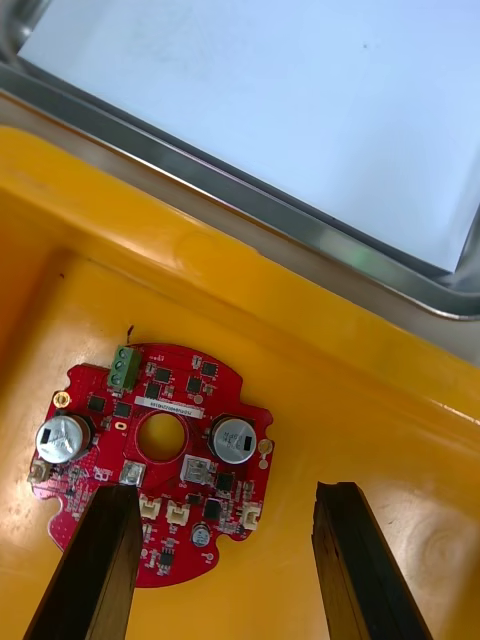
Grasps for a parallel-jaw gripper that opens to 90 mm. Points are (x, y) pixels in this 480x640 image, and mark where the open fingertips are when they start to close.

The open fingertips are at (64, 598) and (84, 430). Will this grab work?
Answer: No

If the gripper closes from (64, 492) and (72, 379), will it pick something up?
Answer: Yes

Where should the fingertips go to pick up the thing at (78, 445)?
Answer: [[60, 386], [82, 487]]

